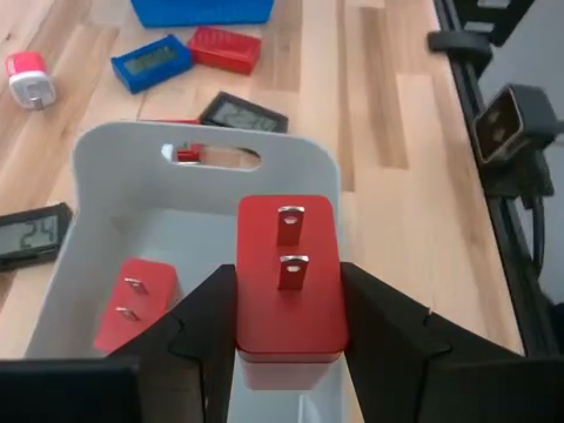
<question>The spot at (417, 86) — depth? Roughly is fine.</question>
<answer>14 in.</answer>
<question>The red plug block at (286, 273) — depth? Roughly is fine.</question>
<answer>4 in.</answer>
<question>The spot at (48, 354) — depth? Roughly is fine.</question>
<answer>7 in.</answer>
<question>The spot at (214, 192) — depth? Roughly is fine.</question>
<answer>10 in.</answer>
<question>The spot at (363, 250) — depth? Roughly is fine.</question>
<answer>11 in.</answer>
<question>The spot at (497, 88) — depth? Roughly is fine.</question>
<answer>14 in.</answer>
